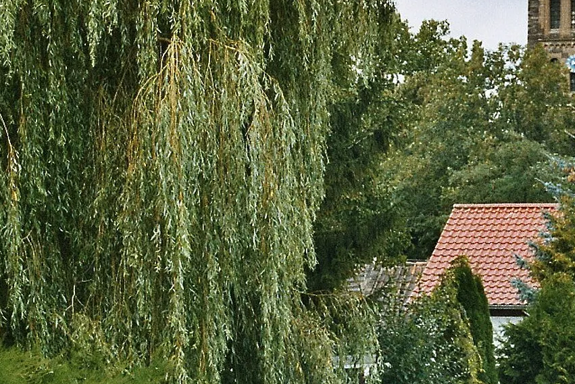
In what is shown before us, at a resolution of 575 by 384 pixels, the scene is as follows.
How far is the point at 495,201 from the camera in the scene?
67.2 meters

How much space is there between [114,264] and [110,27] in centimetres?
175

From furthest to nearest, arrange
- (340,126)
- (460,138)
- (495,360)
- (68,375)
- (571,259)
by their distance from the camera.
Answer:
(460,138)
(571,259)
(495,360)
(340,126)
(68,375)

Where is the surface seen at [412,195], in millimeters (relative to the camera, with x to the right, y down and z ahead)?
(5495, 136, 70679)

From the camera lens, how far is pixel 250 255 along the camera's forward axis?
12.4 m

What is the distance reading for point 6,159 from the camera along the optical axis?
11.6 meters

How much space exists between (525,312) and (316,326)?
14757 mm

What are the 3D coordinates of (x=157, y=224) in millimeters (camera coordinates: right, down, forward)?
(-933, 231, 11718)

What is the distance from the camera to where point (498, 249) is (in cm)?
4354

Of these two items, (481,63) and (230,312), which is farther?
(481,63)

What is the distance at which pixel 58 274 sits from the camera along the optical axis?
12.1 m

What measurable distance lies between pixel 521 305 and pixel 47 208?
27.8 meters

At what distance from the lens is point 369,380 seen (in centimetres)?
1909

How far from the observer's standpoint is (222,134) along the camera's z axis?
12.0 meters

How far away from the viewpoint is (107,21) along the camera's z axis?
12.0 meters

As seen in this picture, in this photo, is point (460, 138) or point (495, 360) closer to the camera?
point (495, 360)

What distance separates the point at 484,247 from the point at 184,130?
107 ft

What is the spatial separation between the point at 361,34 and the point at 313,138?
1.77m

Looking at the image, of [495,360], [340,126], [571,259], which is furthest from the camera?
[571,259]

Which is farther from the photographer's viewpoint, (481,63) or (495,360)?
(481,63)

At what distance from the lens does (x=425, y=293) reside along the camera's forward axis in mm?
22355

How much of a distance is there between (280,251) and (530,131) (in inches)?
2469

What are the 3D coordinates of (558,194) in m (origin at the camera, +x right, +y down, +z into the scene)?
(5.80, 0.05, 34.16)
